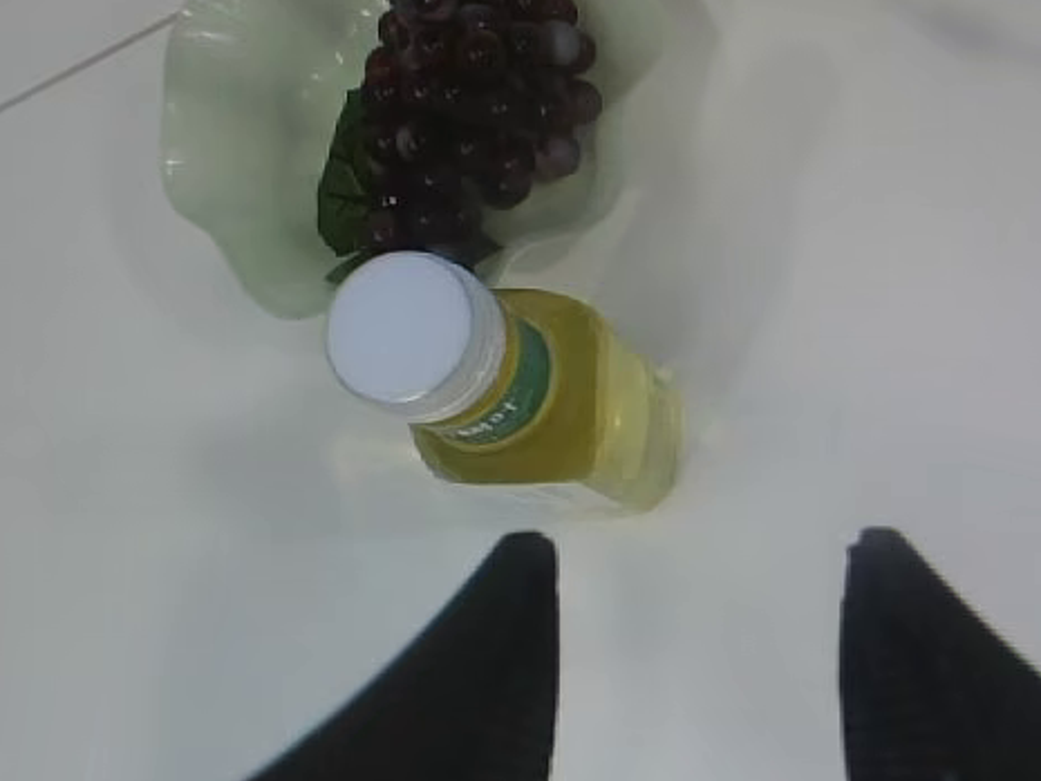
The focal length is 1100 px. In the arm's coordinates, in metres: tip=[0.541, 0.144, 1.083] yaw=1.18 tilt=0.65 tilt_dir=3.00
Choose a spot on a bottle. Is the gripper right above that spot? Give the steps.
Bottle: at (516, 394)
Spot straight below the gripper: (837, 612)
Offset right in the image ≈ -0.076 m
Offset up in the image ≈ 0.055 m
Image right, in the arm's axes = (cos(yaw), sin(yaw)) = (cos(1.18), sin(1.18)) = (0.381, 0.925)
Image up, in the arm's axes = (-sin(yaw), cos(yaw)) = (-0.925, 0.381)
Move = offset right · image right + offset up · image up = -0.076 · (0.381, 0.925) + 0.055 · (-0.925, 0.381) = (-0.080, -0.049) m
New position = tip + move = (0.541, 0.144) + (-0.080, -0.049) = (0.461, 0.095) m
Distance to move = √((-0.080)² + (-0.049)²) = 0.094 m
Lined up (within 0.02 m)? 0.094 ≥ 0.02, so no
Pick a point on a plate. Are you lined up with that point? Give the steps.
Plate: at (242, 86)
Spot straight below the gripper: (837, 612)
Offset right in the image ≈ -0.257 m
Offset up in the image ≈ 0.226 m
Image right, in the arm's axes = (cos(yaw), sin(yaw)) = (cos(1.18), sin(1.18)) = (0.381, 0.925)
Image up, in the arm's axes = (-sin(yaw), cos(yaw)) = (-0.925, 0.381)
Move = offset right · image right + offset up · image up = -0.257 · (0.381, 0.925) + 0.226 · (-0.925, 0.381) = (-0.307, -0.152) m
New position = tip + move = (0.541, 0.144) + (-0.307, -0.152) = (0.234, -0.008) m
Distance to move = √((-0.307)² + (-0.152)²) = 0.343 m
Lined up (within 0.02 m)? 0.343 ≥ 0.02, so no
